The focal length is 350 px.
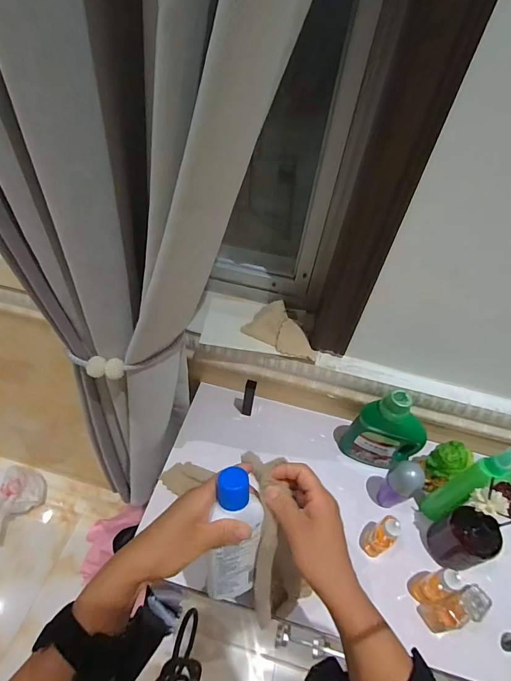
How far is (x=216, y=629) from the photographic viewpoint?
3.911ft

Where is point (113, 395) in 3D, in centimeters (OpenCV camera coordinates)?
(-21.4, 8.2, 52.7)

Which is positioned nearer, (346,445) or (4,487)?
(346,445)

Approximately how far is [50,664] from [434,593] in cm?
45.6

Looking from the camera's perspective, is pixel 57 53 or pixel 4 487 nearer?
pixel 57 53

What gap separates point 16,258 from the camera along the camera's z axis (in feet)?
1.158

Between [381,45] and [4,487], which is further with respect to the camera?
[4,487]

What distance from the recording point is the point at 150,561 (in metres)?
0.317

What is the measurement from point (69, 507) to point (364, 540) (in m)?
1.300

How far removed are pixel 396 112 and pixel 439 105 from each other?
0.040 metres

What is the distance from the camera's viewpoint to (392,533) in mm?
494

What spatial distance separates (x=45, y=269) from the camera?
36.6 centimetres

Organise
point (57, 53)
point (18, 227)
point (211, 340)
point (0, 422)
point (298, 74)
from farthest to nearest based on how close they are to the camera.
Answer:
point (0, 422) → point (211, 340) → point (298, 74) → point (18, 227) → point (57, 53)

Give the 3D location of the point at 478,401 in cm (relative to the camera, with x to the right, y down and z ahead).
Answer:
(37.4, 10.2, 60.1)

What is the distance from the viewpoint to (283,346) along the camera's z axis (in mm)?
616

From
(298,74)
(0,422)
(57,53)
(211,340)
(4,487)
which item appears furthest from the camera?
(0,422)

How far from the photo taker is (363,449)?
2.008 feet

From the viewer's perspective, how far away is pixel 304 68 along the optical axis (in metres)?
0.448

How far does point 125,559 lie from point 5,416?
1638 millimetres

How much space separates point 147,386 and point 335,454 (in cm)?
35.3

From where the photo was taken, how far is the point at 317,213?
1.864ft

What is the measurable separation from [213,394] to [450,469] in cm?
42.5

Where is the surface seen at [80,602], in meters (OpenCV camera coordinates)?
(-0.149, 0.222, 0.300)
